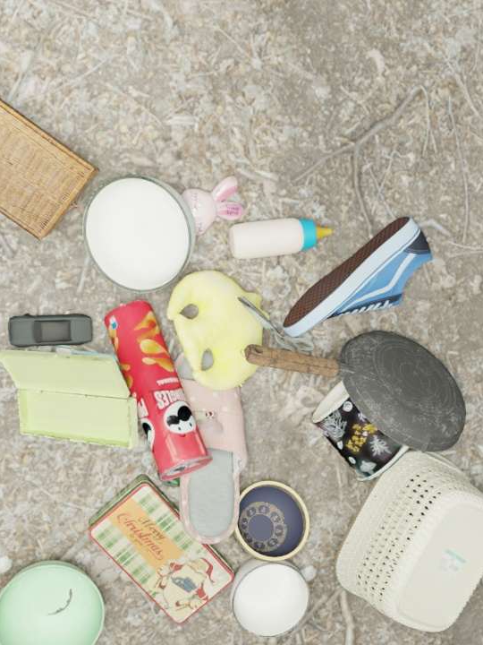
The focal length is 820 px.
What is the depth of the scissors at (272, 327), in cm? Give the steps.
Edge pixels: (237, 299), (315, 347)
Real size parallel to the image plane ~ 12.5 cm
Size in the image = sqrt((315 - 237)**2 + (347 - 299)**2) = 92 px
Depth = focal length * real size / size in the image = 820 * 12.5 / 92 = 111.4 cm
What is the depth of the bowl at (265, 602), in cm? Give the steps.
Edge pixels: (230, 598), (309, 598)
Real size parallel to the image plane ~ 11.6 cm
Size in the image = 309 - 230 = 79 px
Depth = focal length * real size / size in the image = 820 * 11.6 / 79 = 120.4 cm
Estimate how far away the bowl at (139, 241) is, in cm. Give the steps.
Edge pixels: (139, 176), (139, 292)
Real size parallel to the image plane ~ 15.3 cm
Size in the image = 292 - 176 = 116 px
Depth = focal length * real size / size in the image = 820 * 15.3 / 116 = 108.2 cm
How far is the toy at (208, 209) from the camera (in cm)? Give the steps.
Edge pixels: (183, 199), (237, 179)
Real size parallel to the image plane ~ 7.8 cm
Size in the image = sqrt((237 - 183)**2 + (199 - 179)**2) = 58 px
Depth = focal length * real size / size in the image = 820 * 7.8 / 58 = 110.3 cm
